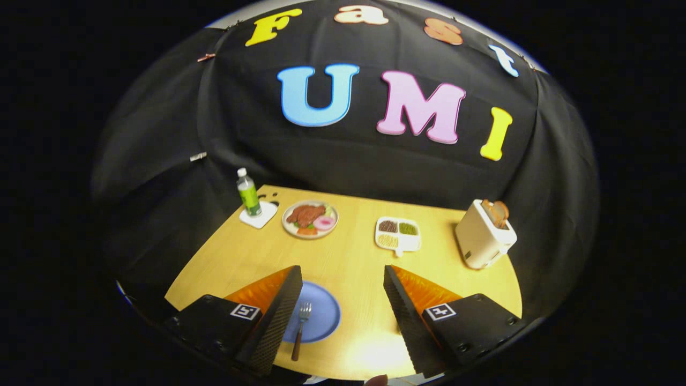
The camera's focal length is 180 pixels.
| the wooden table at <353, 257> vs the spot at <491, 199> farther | The spot at <491, 199> |
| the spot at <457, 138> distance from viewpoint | 0.609 meters |
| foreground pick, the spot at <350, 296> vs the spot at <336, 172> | The spot at <350, 296> |
